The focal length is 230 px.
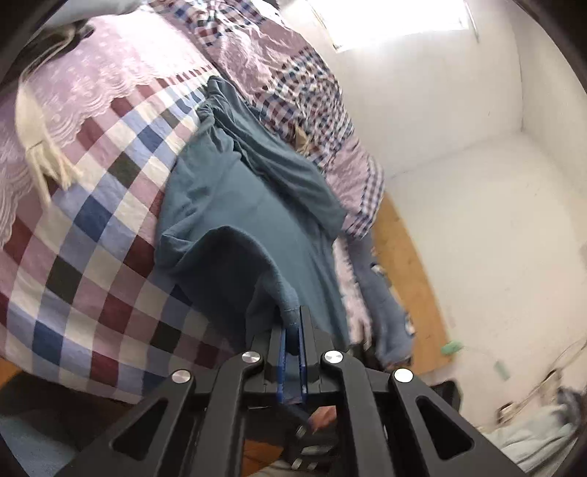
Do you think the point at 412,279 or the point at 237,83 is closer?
the point at 237,83

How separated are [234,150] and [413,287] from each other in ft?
4.218

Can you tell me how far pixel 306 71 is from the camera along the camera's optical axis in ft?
2.282

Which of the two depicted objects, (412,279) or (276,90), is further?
(412,279)

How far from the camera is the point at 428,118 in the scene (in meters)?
1.264

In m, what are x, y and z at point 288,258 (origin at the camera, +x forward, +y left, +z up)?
(0.341, 0.001, -0.005)

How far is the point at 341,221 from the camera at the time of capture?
607 millimetres

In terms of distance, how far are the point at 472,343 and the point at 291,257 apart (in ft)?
4.267

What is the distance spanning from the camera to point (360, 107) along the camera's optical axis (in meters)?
1.238

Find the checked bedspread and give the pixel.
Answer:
(91, 228)

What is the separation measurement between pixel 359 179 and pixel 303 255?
0.851 meters

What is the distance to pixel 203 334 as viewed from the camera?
0.166m

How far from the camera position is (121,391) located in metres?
0.097

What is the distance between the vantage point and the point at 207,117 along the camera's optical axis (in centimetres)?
24.2

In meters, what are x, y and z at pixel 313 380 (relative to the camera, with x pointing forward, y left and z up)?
(0.070, -0.009, -0.044)

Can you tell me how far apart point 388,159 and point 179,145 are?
183.3 centimetres

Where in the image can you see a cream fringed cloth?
[40, 154]

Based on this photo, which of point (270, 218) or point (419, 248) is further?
point (419, 248)

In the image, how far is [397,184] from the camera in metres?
1.656

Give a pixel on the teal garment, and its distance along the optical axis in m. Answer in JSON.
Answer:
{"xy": [234, 205], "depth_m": 0.257}
